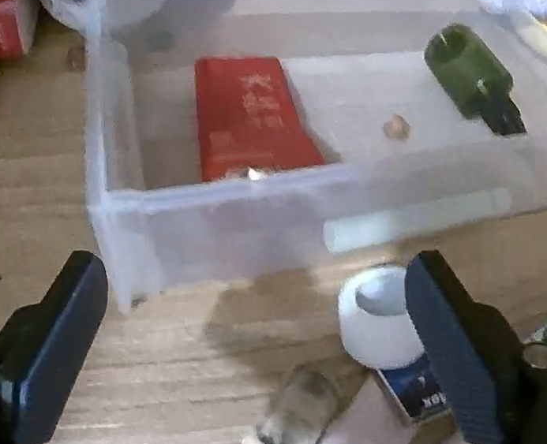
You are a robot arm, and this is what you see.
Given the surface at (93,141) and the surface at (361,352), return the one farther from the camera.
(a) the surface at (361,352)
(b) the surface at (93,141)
(a) the surface at (361,352)
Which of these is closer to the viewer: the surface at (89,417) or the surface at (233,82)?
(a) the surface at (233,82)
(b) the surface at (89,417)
(b) the surface at (89,417)
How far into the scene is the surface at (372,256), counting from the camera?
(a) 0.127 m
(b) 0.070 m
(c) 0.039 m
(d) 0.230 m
(d) 0.230 m
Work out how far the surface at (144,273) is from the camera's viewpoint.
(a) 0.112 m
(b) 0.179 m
(b) 0.179 m
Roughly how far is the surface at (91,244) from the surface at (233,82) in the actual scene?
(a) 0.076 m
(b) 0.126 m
(b) 0.126 m
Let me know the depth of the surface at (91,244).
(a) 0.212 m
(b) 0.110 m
(a) 0.212 m
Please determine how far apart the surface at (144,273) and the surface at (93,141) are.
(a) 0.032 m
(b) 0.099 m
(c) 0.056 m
(c) 0.056 m
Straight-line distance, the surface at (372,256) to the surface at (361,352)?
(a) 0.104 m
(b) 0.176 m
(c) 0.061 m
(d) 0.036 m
(c) 0.061 m
